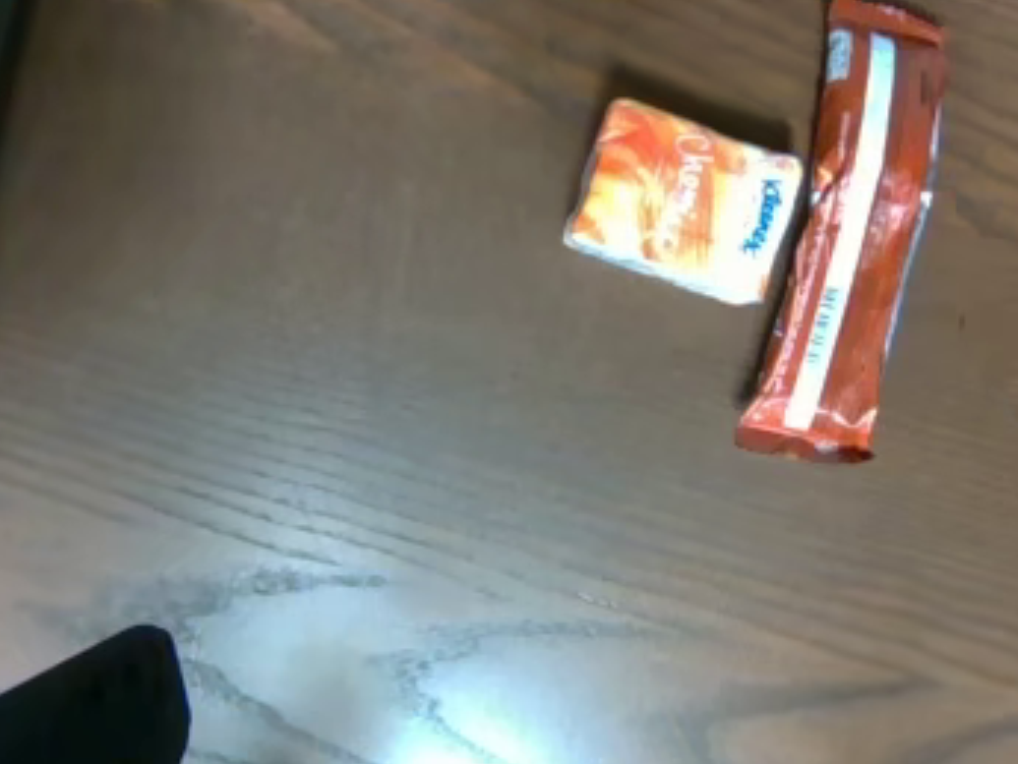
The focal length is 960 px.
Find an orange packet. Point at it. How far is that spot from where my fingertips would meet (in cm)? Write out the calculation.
Where the fingertips would meet: at (624, 686), depth ≈ 9.5 cm
Orange packet: at (812, 408), depth ≈ 34.9 cm
Ahead = object depth − fingertip depth = 34.9 − 9.5 = 25.4 cm
Right of the fingertips ≈ 6.6 cm
Down from the fingertips ≈ -1.2 cm
Distance = √(ahead² + right² + down²) = √(25.4² + 6.6² + (-1.2)²) = 26.3 cm
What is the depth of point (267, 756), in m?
0.355
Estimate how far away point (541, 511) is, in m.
0.364
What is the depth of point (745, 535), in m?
0.375
